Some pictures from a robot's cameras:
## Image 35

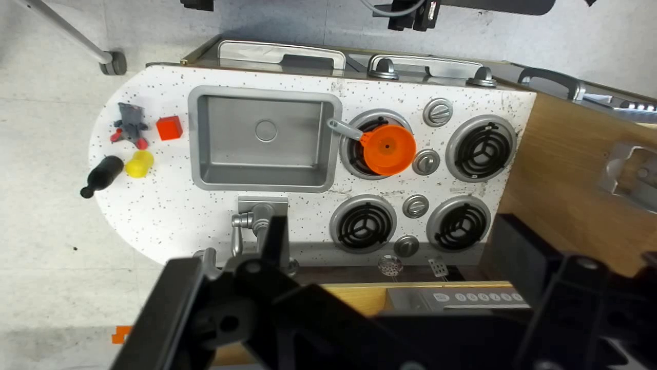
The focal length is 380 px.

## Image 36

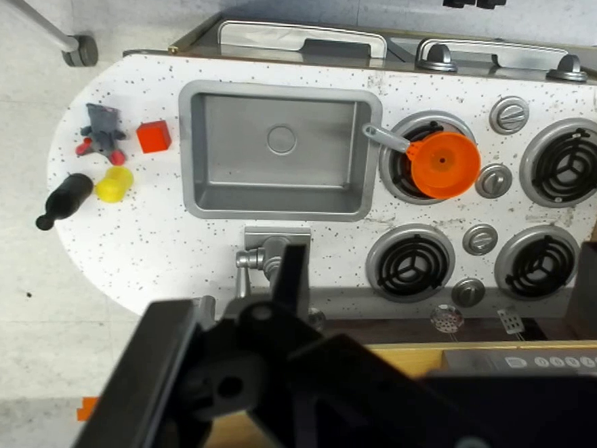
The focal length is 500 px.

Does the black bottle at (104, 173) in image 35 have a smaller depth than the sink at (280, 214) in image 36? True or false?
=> true
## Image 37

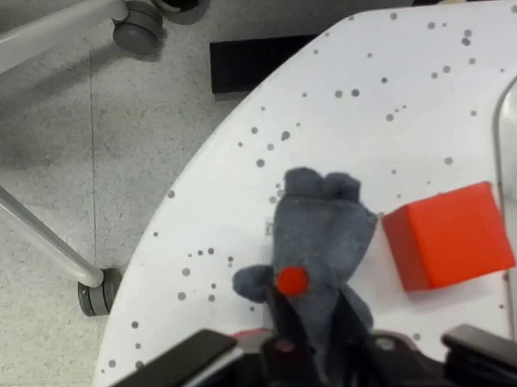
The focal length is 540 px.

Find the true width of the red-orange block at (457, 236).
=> 0.037 meters
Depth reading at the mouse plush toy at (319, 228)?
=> 0.162 meters
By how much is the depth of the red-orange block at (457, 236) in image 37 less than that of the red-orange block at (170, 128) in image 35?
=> 0.412 meters
